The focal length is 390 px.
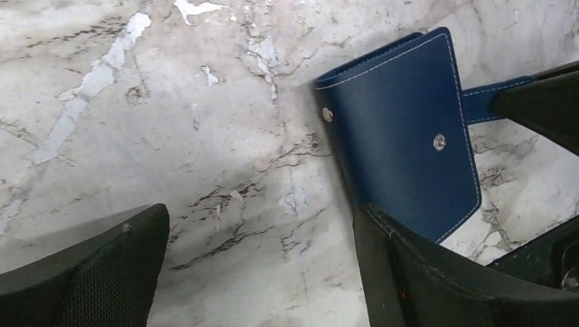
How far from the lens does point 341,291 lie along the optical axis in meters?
0.21

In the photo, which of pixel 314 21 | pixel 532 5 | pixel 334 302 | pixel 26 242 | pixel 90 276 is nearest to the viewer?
pixel 90 276

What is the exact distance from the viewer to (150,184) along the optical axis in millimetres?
147

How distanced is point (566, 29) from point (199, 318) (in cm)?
31.0

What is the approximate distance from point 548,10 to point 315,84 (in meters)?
0.20

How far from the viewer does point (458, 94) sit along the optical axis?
0.20m

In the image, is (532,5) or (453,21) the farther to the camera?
(532,5)

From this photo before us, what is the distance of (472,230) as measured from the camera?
258mm

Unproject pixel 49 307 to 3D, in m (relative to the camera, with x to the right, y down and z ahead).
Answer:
(-0.044, 0.026, 0.069)

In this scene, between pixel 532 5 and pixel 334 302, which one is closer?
pixel 334 302

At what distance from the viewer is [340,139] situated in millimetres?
176

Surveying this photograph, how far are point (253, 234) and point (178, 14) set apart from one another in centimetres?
9.6

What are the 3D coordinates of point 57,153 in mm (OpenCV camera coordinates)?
(-79, -3, 130)

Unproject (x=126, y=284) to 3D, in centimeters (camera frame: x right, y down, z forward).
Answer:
(-4.5, 3.3, 10.5)

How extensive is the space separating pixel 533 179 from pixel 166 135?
0.873ft

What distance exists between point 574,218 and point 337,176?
0.26 meters

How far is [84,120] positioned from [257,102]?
0.221 ft

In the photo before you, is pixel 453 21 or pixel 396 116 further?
pixel 453 21

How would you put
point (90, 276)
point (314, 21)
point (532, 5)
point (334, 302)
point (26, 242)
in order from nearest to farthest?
point (90, 276)
point (26, 242)
point (314, 21)
point (334, 302)
point (532, 5)

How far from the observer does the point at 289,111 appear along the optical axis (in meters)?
0.17

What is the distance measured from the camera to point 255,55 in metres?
0.16

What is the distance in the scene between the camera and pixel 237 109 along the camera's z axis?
0.16 metres

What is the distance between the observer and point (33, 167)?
12.7 cm
